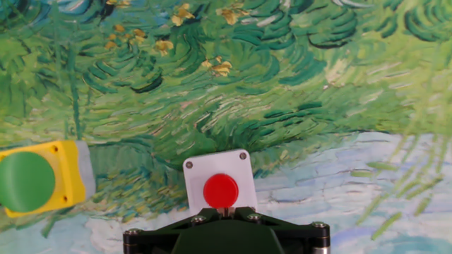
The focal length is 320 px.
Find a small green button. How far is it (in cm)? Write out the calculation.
Location: (27, 176)
Edges: (27, 152), (27, 212)
Size in the image = 212 − 152 = 60 px
True size ≈ 6.0 cm
Distance = focal length × true size / size in the image = 320 × 6.0 / 60 = 32.0 cm
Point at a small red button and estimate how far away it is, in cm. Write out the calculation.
Location: (220, 186)
Edges: (203, 191), (238, 191)
Size in the image = 238 − 203 = 35 px
True size ≈ 3.4 cm
Distance = focal length × true size / size in the image = 320 × 3.4 / 35 = 31.1 cm
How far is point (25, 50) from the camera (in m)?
0.404
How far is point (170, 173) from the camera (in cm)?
40.6
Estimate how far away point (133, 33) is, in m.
0.409
